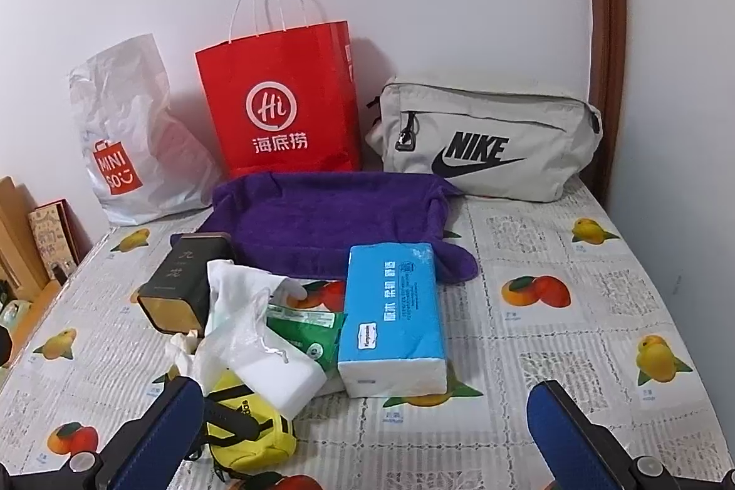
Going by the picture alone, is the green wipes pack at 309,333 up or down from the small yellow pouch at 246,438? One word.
up
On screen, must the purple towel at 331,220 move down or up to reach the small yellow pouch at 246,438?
down
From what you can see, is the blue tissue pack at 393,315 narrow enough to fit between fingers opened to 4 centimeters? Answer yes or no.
no
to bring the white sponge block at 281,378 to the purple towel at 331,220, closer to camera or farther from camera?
farther
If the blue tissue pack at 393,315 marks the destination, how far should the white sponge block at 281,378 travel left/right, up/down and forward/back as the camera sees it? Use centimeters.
right 8.9 centimeters; up 4.6 centimeters; forward 3.9 centimeters
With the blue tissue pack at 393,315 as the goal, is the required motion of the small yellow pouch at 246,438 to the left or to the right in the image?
right
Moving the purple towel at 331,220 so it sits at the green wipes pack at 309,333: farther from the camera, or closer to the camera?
closer
